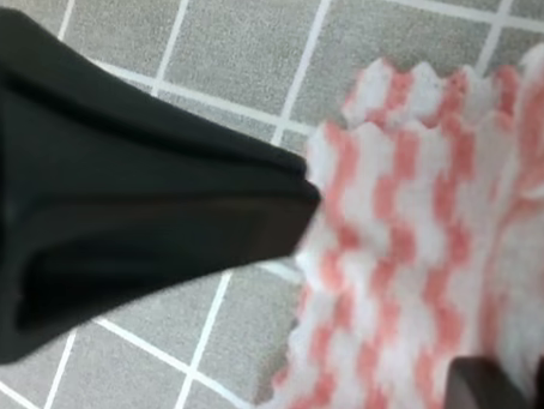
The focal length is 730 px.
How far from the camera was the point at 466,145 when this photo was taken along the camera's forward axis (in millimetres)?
173

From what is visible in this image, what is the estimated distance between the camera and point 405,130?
0.626ft

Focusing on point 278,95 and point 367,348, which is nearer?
point 367,348

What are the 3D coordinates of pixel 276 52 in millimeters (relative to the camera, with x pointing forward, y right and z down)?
(217, 1, -44)

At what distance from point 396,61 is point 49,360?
148mm

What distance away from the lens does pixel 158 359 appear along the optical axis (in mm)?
222

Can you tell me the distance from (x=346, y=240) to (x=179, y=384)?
0.245ft

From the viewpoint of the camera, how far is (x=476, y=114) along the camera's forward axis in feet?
0.592

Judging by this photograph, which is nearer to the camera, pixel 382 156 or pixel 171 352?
pixel 382 156

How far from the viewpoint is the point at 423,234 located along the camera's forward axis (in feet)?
0.570

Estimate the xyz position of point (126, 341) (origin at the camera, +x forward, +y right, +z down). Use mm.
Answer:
(229, -47, 44)

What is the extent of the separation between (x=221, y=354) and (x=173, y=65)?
0.304ft

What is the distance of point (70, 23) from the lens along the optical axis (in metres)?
0.259

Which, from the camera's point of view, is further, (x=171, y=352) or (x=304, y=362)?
(x=171, y=352)

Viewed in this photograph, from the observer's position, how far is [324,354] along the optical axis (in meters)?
0.182

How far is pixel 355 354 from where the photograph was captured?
0.580ft

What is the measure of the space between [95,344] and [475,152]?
5.30 inches

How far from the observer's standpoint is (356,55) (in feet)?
0.670

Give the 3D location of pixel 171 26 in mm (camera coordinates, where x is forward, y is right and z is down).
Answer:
(237, -32, -57)

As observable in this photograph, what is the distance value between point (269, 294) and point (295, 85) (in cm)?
6.0
